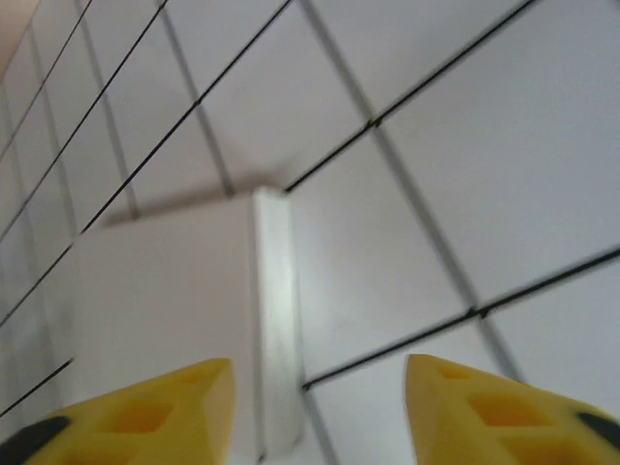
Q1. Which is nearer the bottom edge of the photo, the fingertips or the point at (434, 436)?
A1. The point at (434, 436)

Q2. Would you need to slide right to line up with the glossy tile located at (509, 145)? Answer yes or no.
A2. Yes

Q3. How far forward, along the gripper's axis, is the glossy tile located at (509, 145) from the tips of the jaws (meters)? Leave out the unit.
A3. 0.086

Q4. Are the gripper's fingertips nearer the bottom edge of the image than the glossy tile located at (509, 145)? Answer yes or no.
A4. Yes

